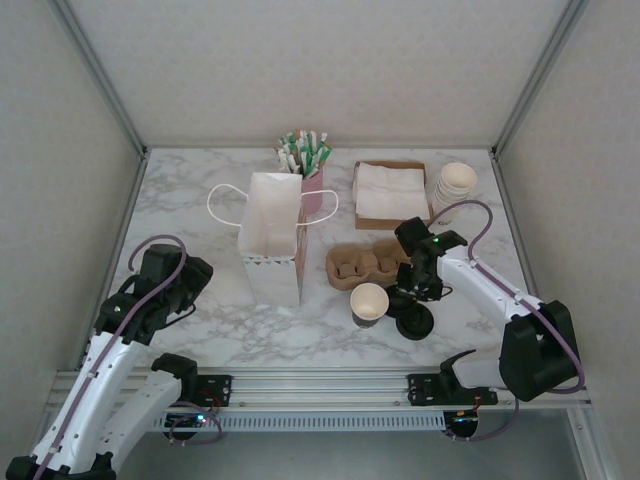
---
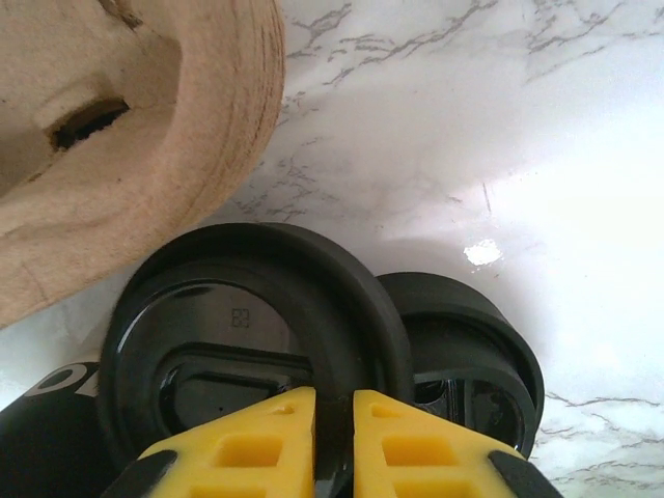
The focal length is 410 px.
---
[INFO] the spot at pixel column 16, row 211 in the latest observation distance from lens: 6.4 cm
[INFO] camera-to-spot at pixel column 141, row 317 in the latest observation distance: 10.7 cm
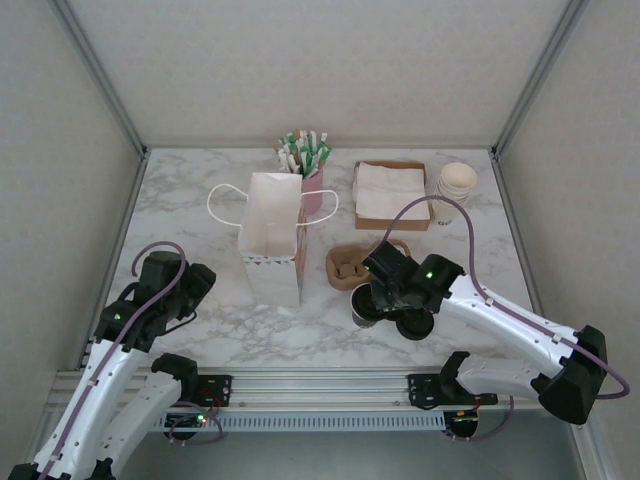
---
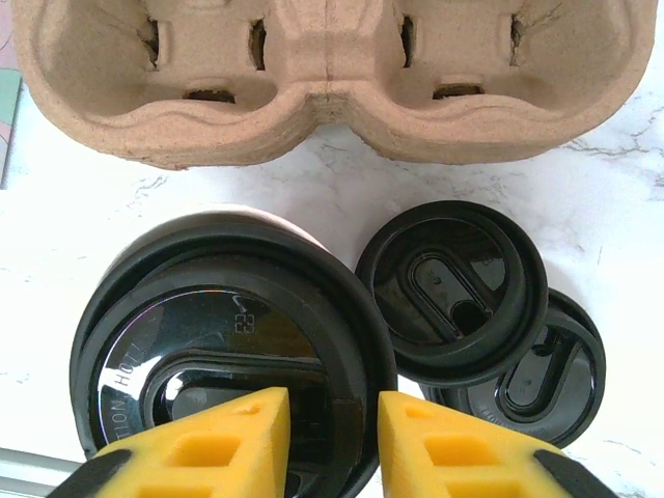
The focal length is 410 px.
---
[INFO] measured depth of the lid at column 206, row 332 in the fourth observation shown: 9.9 cm
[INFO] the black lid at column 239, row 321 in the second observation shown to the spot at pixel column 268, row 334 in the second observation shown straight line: 0.8 cm
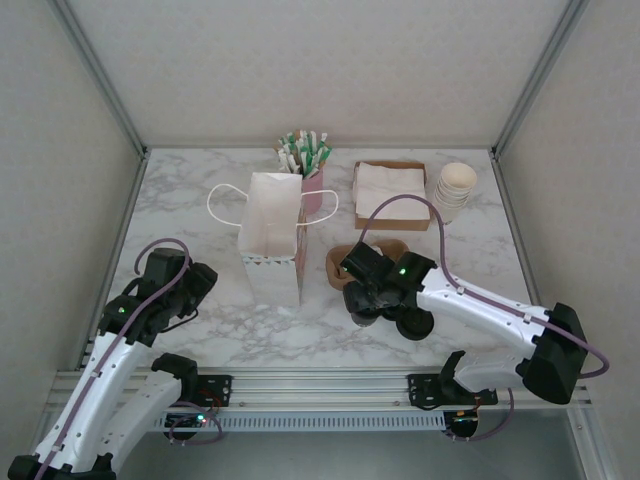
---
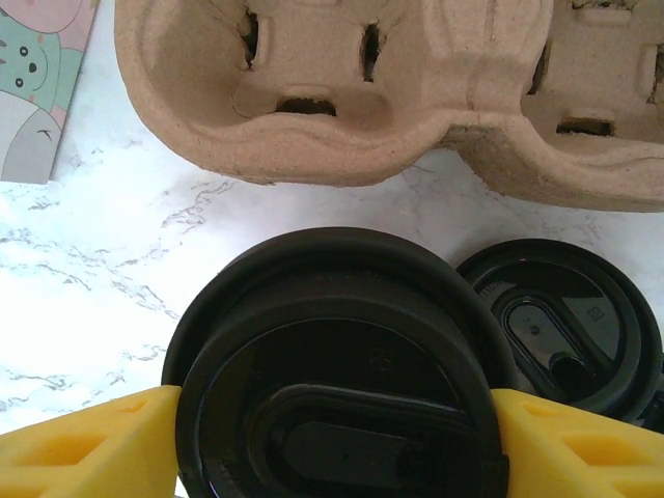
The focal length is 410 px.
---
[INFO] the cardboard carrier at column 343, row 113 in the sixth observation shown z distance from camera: 15.9 cm
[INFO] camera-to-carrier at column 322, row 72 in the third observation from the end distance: 14.7 cm
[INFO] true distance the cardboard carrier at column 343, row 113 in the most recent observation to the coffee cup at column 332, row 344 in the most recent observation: 10.6 cm
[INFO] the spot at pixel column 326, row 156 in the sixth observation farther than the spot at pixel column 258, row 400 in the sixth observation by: 3.5 cm
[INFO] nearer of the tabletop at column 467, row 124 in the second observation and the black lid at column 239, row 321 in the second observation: The black lid
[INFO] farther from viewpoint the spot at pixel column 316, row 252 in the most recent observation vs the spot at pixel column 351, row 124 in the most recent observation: The spot at pixel column 351, row 124 in the most recent observation
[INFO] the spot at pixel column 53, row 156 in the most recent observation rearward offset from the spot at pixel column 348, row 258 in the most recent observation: 10.8 cm
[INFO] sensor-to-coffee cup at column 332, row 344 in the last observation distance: 8.3 cm
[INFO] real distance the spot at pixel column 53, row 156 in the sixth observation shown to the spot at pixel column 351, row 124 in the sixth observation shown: 15.4 cm
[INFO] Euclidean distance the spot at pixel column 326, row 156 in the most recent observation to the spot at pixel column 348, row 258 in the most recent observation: 3.9 cm
